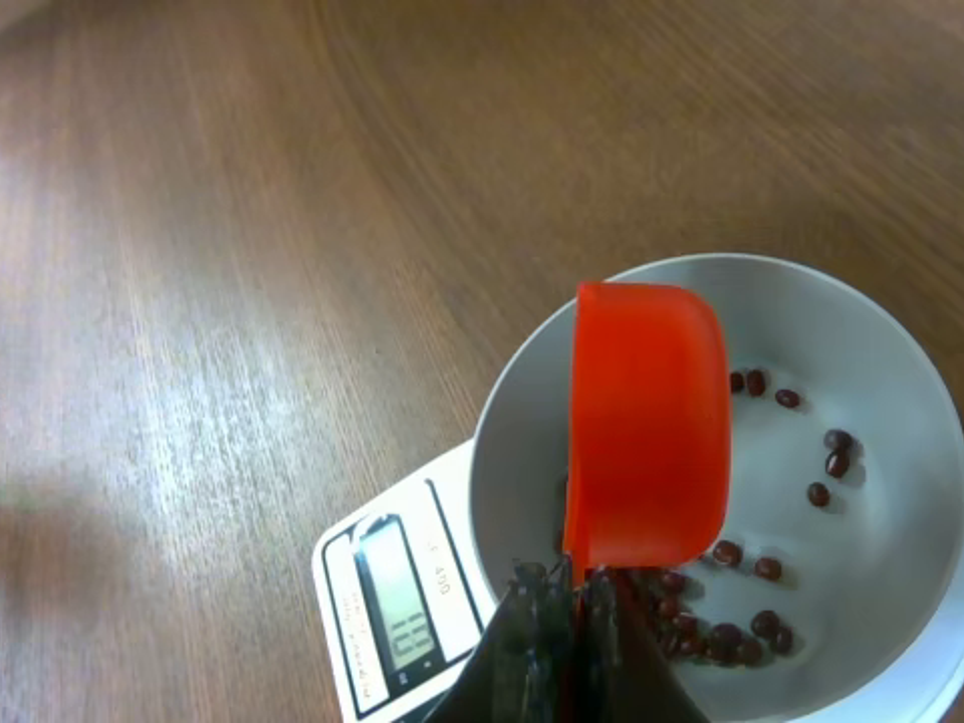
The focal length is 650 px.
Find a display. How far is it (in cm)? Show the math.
Pixel: (398, 601)
Opposite edges: (381, 526), (413, 659)
Apparent span = sqrt((413 - 381)**2 + (659 - 526)**2) = 137 px
Real span ~ 5.1 cm
Depth = focal length * real span / apparent span = 650 * 5.1 / 137 = 24.2 cm
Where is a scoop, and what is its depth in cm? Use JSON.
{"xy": [649, 470], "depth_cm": 10.3}
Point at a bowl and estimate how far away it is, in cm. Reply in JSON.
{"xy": [868, 551], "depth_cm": 17.7}
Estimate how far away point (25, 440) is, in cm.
36.6
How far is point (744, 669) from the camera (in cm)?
17.2
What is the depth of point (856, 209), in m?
0.28
